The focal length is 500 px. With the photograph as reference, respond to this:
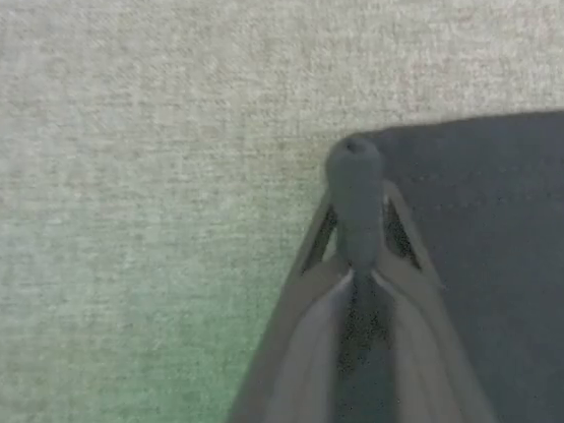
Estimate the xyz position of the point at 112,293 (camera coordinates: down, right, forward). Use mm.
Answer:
(19, -40, 127)

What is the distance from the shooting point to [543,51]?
11.2 cm

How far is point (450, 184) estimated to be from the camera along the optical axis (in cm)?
11.2

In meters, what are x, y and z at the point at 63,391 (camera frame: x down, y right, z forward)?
(0.042, -0.051, 0.128)

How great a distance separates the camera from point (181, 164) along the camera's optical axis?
12.5 cm

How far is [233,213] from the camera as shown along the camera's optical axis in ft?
0.401

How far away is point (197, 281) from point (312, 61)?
0.196 ft

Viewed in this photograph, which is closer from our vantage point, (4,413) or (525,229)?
(525,229)

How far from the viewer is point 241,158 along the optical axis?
0.402ft

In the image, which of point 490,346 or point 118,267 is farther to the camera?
point 118,267

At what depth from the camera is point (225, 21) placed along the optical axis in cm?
12.5

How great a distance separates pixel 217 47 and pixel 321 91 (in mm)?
29

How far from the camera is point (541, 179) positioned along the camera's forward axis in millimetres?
110

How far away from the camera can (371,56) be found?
11.8 cm

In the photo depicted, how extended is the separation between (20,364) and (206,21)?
95mm

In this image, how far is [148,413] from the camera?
124 millimetres

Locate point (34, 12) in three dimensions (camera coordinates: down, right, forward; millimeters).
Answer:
(-52, -65, 133)

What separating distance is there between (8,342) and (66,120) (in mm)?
55

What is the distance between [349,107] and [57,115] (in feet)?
0.240

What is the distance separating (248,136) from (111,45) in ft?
0.142
